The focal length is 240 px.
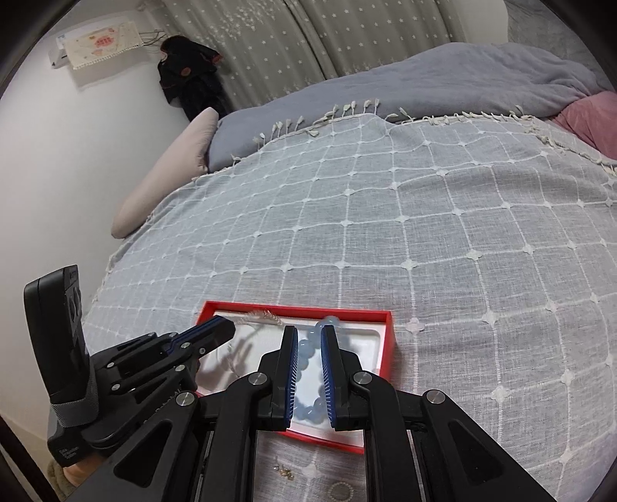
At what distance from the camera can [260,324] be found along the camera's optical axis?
206 mm

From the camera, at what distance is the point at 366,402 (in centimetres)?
6.9

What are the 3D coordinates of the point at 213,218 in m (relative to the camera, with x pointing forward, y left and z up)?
(0.484, 0.212, 0.117)

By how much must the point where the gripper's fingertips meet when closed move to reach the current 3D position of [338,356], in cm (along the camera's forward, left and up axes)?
(-3.7, -1.1, 0.2)

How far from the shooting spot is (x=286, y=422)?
0.064 m

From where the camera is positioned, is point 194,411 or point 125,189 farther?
point 125,189

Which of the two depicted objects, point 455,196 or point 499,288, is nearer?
point 499,288

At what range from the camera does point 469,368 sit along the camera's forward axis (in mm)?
146

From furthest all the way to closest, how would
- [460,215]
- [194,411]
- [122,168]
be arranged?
1. [122,168]
2. [460,215]
3. [194,411]

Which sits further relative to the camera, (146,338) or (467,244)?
(467,244)

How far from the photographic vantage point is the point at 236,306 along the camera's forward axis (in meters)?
0.209

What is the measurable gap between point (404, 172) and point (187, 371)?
1.212 ft

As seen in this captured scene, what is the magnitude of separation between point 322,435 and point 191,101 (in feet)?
8.079

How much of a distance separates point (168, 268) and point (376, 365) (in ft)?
1.496

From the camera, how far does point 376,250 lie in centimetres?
25.6

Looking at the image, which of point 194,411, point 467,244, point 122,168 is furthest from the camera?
point 122,168

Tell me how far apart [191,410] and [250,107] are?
2453 millimetres

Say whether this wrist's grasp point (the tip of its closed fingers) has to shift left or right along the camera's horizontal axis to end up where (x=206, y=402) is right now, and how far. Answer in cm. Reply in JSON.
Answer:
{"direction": "left", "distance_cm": 3.5}

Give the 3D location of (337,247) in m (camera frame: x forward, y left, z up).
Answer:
(0.280, -0.033, 0.030)

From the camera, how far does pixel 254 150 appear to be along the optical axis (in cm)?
63.5

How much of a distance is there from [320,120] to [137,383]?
627mm

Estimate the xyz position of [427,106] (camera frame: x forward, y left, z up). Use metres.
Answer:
(0.408, -0.277, 0.390)

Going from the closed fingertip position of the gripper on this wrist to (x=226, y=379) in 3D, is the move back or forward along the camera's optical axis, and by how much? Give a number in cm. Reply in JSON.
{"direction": "forward", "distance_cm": 5.4}

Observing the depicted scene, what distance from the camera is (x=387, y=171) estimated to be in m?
0.346

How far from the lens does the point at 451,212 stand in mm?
243

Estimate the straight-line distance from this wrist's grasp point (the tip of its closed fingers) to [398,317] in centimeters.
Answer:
10.6

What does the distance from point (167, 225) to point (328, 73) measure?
1.846 m
